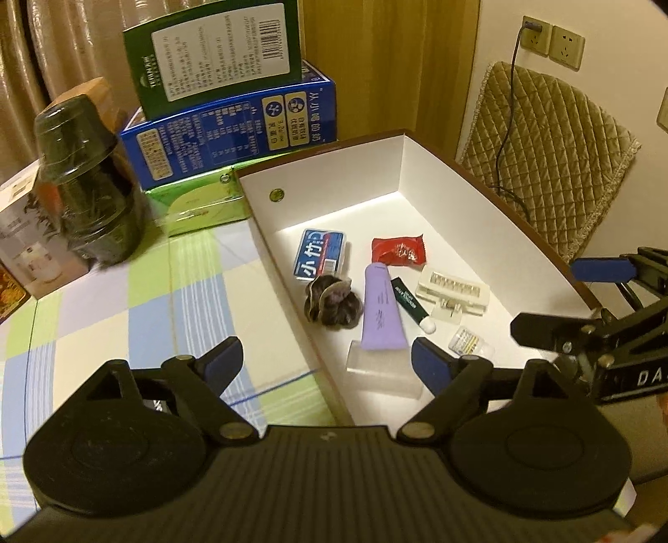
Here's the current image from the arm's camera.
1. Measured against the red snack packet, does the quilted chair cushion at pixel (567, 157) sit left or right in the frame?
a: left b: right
b
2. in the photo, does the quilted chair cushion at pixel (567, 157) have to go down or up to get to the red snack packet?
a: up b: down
b
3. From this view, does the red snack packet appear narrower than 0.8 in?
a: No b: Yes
a
